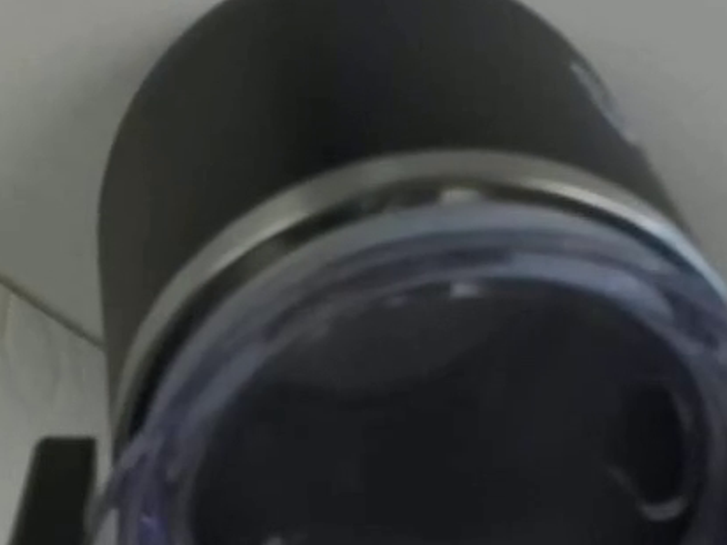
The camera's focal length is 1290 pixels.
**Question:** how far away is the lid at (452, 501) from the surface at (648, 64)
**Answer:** Looks like 126 millimeters.

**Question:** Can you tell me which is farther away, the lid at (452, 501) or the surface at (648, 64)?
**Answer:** The surface at (648, 64) is more distant.

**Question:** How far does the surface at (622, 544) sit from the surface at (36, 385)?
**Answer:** I get 149 millimeters.

